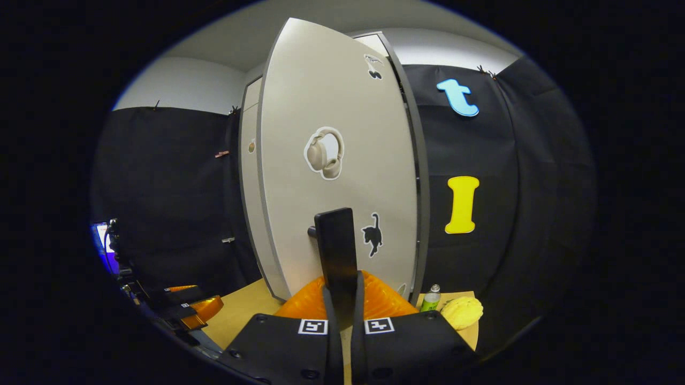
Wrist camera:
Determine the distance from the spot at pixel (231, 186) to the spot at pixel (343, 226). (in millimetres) About 1016 mm
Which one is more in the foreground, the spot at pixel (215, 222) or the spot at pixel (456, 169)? The spot at pixel (456, 169)
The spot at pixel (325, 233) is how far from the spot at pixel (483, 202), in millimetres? About 801 mm
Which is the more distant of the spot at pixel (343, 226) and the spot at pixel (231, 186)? The spot at pixel (231, 186)
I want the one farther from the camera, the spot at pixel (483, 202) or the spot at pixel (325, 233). The spot at pixel (483, 202)
